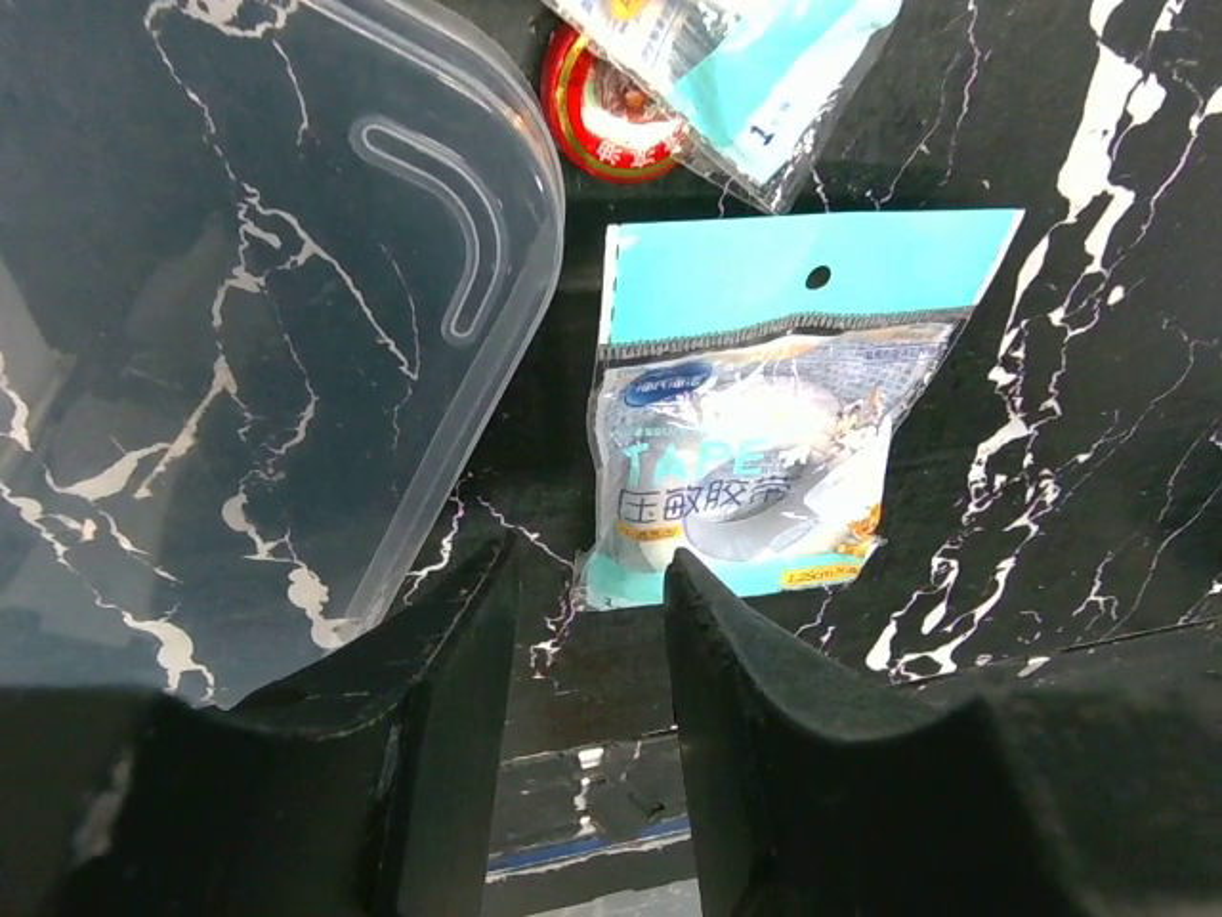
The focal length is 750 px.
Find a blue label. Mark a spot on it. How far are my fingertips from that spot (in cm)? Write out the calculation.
Where the fingertips would meet: pixel (588, 559), depth ≈ 14.9 cm
Blue label: pixel (655, 386), depth ≈ 13.1 cm
Forward = object depth - fingertip depth = 13.1 - 14.9 = -1.8 cm
Right of the fingertips ≈ 1.2 cm
Down from the fingertips ≈ -3.2 cm
Distance = √(forward² + right² + down²) = √((-1.8)² + 1.2² + (-3.2)²) = 3.9 cm
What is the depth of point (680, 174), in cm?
12.4
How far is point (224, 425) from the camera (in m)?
0.135
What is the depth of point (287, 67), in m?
0.102
